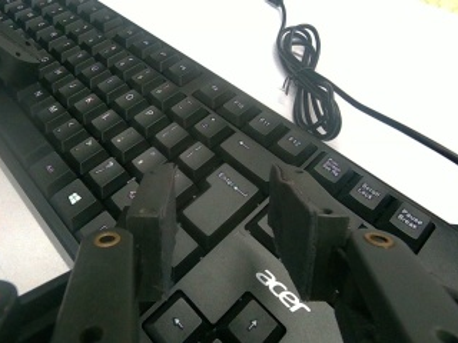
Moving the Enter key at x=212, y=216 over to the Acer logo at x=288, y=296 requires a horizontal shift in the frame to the right.
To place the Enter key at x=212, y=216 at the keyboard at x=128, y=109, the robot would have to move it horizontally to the left in the image.
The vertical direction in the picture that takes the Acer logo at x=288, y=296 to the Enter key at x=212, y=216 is up.
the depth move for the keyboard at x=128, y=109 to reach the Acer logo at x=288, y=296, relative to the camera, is closer
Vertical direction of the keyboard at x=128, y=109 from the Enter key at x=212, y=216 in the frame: up
